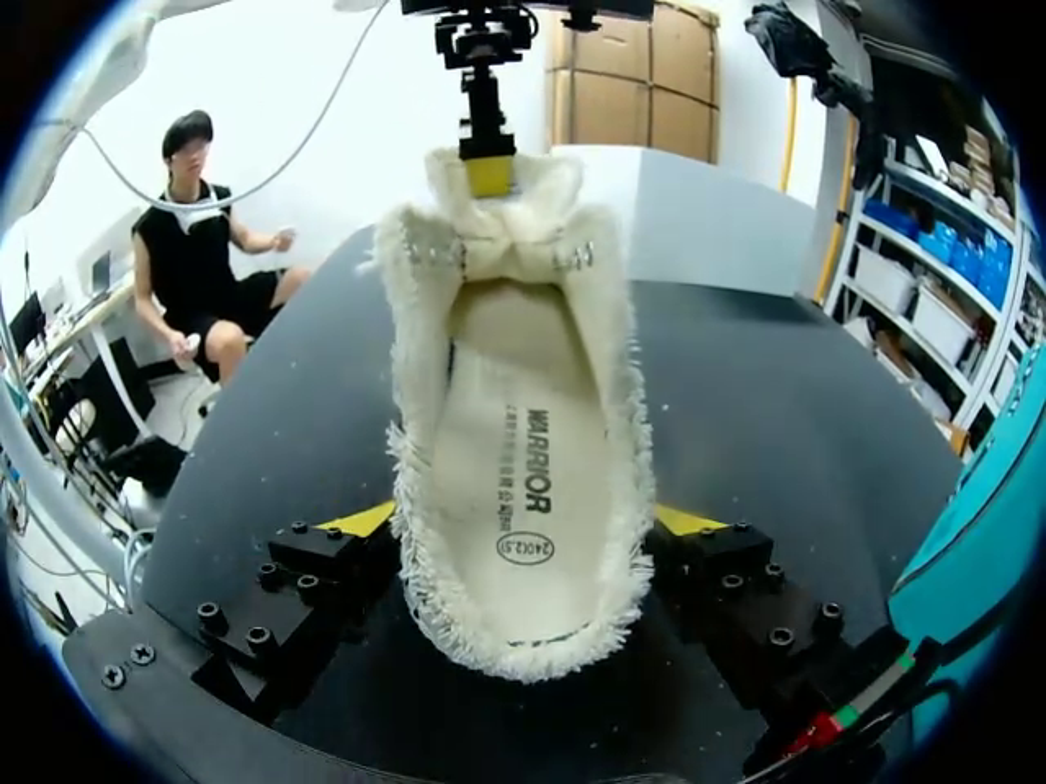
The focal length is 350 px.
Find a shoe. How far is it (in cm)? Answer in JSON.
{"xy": [520, 436], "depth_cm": 12.9}
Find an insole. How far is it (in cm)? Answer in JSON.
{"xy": [520, 472], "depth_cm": 11.8}
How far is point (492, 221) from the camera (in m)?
0.18
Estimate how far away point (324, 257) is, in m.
1.36
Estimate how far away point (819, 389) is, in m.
0.21
